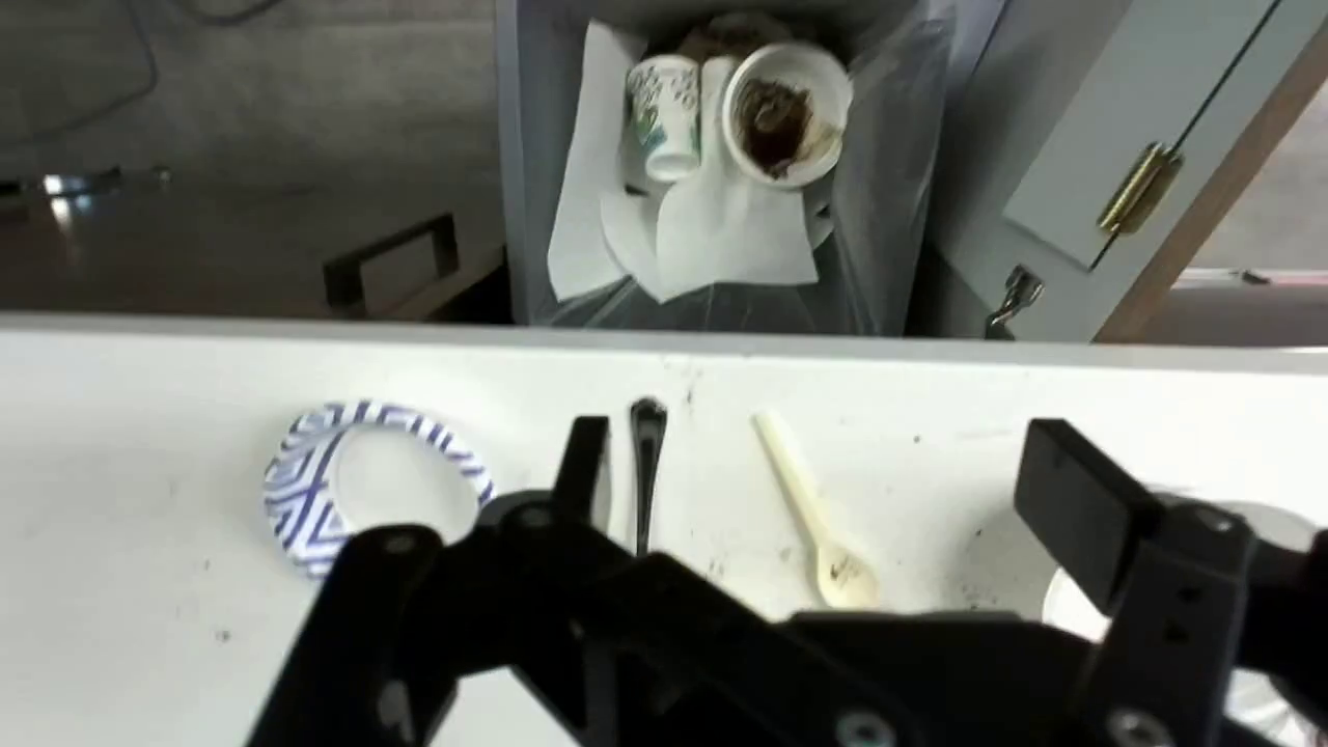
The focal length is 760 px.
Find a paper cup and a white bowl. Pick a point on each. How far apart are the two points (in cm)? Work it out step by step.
Paper cup: at (666, 76), depth ~ 84.0 cm
White bowl: at (791, 63), depth ~ 86.0 cm
Difference across the image ~ 14.2 cm
Depth difference = 86.0 - 84.0 = 2.0 cm
Total distance = sqrt(difference across the image**2 + depth difference**2) = sqrt(14.2**2 + 2.0**2) = 14.3 cm
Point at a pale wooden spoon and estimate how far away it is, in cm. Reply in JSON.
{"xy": [846, 579], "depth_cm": 47.4}
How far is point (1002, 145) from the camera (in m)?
0.712
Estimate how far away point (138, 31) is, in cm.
127.2
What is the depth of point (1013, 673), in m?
0.087
